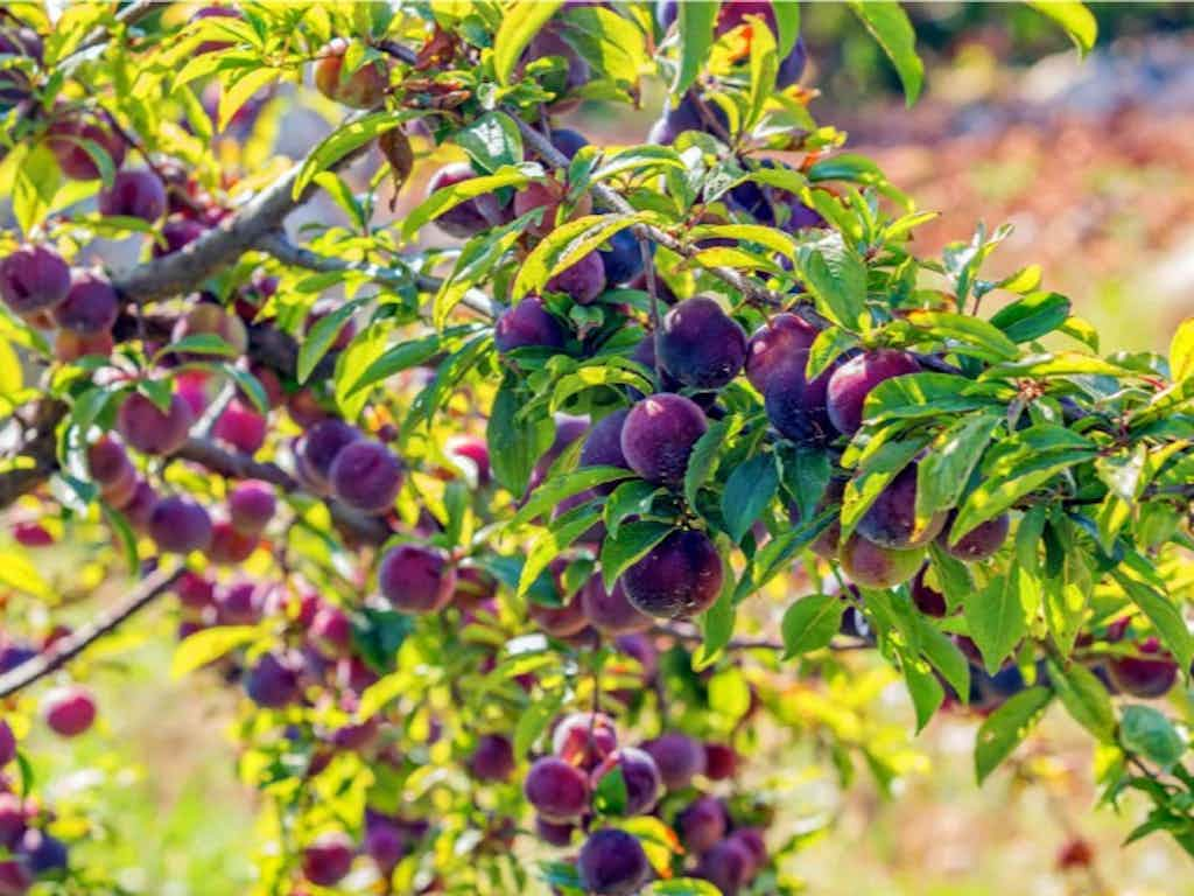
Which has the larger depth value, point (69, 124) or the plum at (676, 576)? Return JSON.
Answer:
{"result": "point (69, 124)"}
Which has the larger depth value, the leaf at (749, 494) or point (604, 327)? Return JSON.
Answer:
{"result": "point (604, 327)"}
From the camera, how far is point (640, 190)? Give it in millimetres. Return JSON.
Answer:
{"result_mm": 1100}
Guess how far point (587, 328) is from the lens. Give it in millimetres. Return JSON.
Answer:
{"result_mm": 1121}
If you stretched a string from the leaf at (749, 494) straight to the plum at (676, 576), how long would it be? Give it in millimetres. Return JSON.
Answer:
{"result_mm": 71}
